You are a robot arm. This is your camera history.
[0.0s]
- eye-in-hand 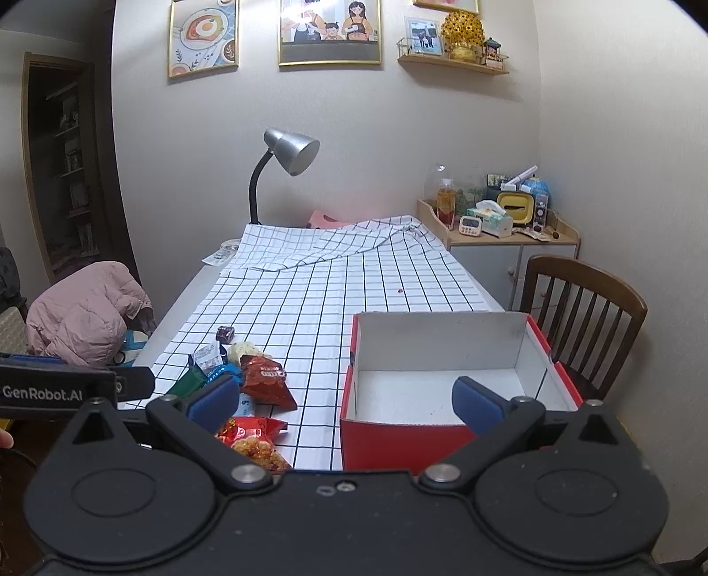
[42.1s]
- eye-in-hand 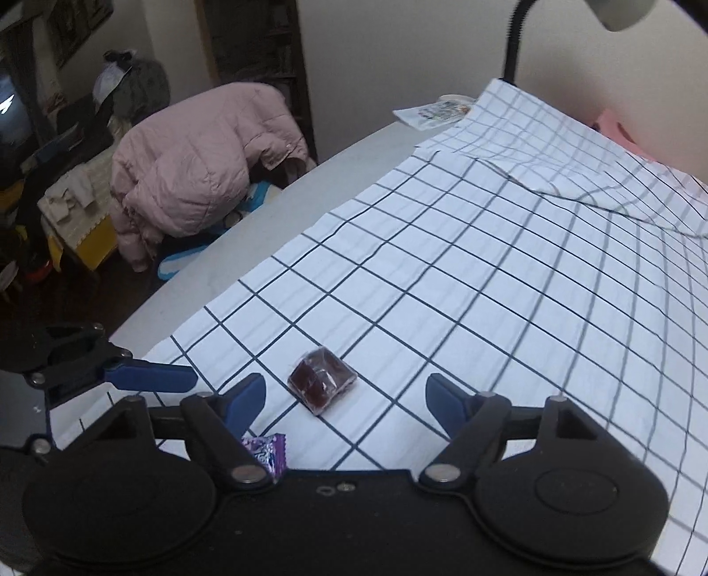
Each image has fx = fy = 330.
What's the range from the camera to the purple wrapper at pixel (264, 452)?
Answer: 18.0 centimeters.
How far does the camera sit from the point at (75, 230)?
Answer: 111.4 centimeters.
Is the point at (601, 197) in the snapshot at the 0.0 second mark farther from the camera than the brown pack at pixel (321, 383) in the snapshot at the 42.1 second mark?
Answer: Yes.
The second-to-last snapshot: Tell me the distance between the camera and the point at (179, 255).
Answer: 131.3 centimeters.
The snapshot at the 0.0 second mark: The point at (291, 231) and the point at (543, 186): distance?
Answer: 108.1 centimeters.
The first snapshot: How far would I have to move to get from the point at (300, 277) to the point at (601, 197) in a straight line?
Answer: 112.0 centimeters.
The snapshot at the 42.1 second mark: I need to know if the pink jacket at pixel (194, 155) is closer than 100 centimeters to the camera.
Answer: Yes.
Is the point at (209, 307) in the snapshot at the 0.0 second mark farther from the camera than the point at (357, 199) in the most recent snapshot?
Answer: Yes.
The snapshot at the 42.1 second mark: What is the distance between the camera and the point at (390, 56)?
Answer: 69.0 centimeters.
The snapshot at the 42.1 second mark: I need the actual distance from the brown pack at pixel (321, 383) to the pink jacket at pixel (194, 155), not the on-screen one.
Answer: 69.7 centimeters.
